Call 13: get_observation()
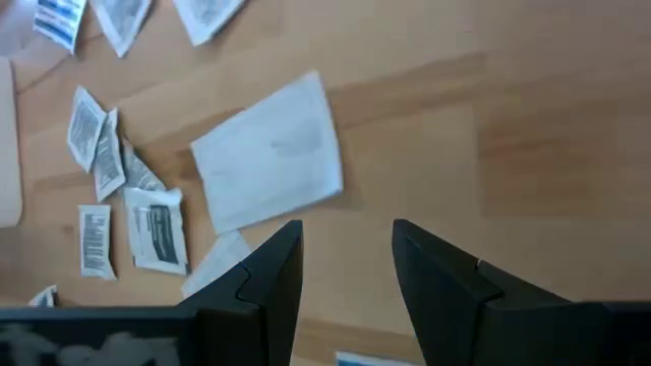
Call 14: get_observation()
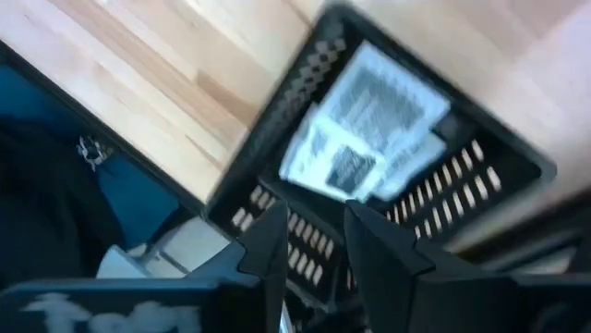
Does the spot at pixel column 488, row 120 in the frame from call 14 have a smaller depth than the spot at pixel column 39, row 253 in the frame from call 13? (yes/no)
Yes
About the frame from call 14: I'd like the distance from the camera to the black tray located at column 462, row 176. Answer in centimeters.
Approx. 16.2 centimetres
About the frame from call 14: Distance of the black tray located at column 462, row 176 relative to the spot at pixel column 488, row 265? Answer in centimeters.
Approx. 7.4 centimetres
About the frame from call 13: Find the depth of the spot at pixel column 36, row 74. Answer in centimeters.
Approx. 27.5 centimetres
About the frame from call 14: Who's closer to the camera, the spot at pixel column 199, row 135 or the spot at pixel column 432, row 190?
The spot at pixel column 432, row 190
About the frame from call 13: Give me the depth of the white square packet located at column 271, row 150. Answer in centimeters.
Approx. 14.9 centimetres
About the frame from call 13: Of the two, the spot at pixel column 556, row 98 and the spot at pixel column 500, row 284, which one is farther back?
The spot at pixel column 556, row 98
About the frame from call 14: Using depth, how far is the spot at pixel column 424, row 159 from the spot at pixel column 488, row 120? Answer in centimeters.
Approx. 6.8 centimetres
